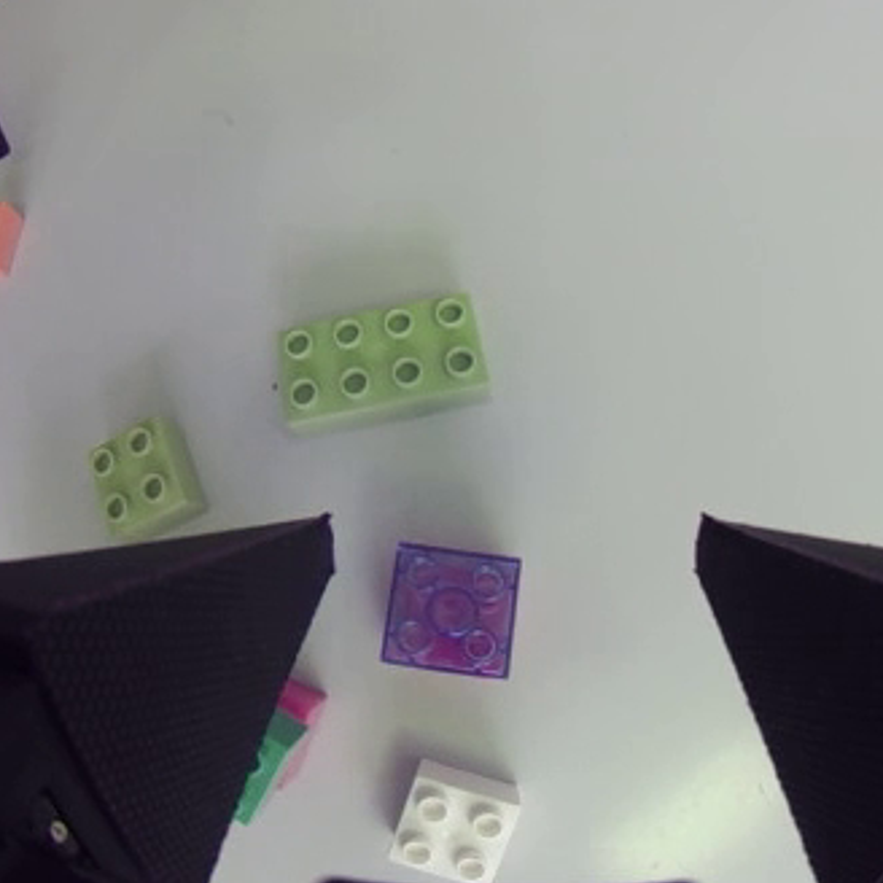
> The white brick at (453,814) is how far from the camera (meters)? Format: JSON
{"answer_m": 0.139}
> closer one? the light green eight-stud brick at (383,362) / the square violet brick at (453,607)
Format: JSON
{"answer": "square violet brick"}
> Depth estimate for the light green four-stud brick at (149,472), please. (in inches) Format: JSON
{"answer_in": 6.4}
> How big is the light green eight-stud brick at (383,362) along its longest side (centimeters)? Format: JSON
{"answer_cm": 6.4}
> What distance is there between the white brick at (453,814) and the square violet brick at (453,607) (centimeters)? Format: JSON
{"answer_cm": 6.7}
